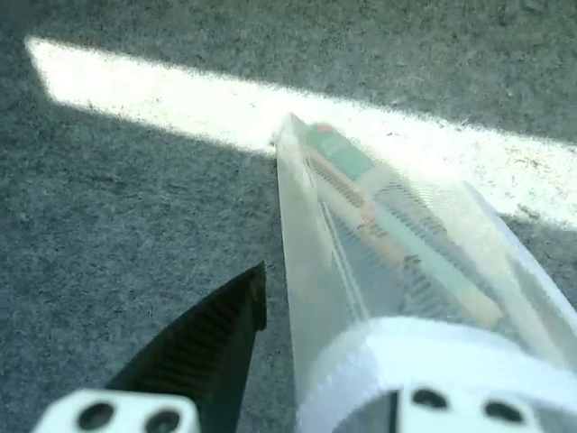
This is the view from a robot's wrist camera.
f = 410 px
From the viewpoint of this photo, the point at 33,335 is 261 millimetres away.
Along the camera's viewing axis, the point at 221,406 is 86 millimetres out.
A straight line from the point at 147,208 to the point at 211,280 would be 63 millimetres long.
